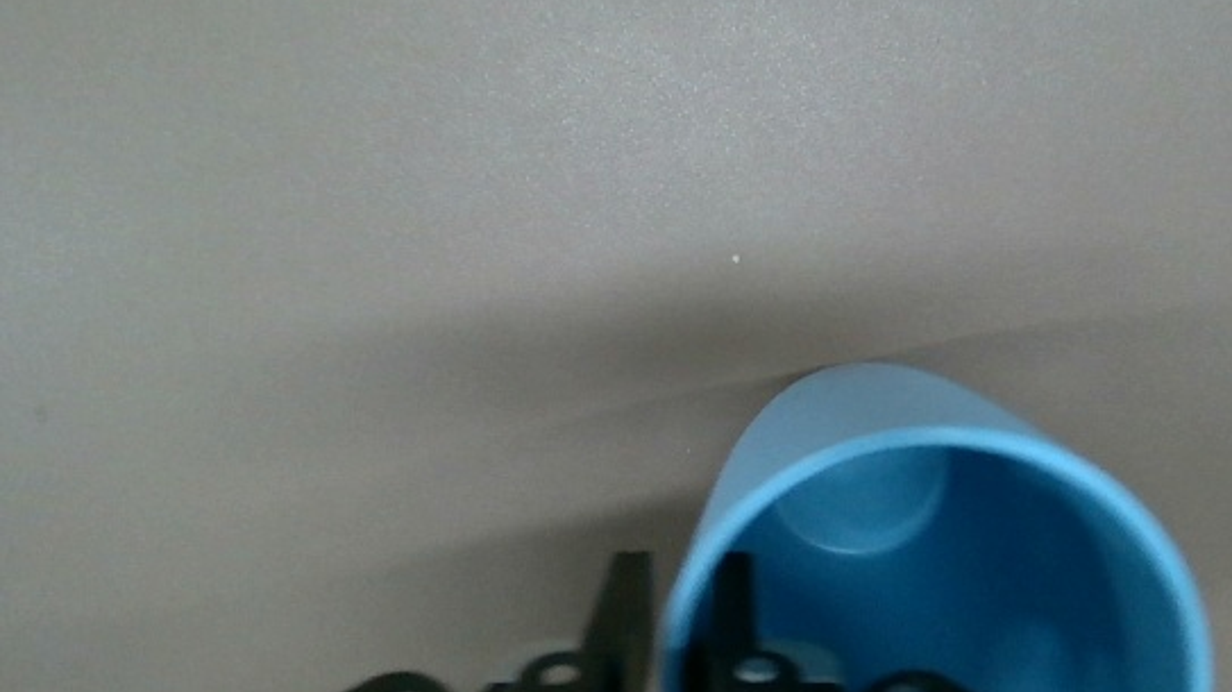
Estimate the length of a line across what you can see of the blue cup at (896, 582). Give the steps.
Actual size ≈ 8.0 cm
Edge pixels: (678, 578), (1195, 588)
Apparent size = √((1195 - 678)² + (588 - 578)²) = 517 px
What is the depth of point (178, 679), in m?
0.228
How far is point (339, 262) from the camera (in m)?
0.214
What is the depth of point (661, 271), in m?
0.215
